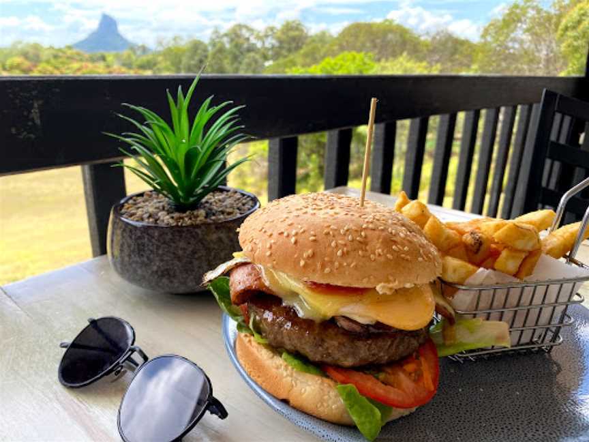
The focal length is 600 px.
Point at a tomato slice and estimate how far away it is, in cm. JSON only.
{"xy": [397, 380], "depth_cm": 33.2}
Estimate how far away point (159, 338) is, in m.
0.406
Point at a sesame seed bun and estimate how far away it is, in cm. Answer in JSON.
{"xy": [339, 241], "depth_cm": 33.8}
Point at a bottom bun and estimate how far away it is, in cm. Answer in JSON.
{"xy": [295, 383], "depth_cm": 33.1}
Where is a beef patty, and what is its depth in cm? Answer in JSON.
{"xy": [331, 335], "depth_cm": 34.0}
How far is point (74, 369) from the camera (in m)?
0.364
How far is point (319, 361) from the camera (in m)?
0.343
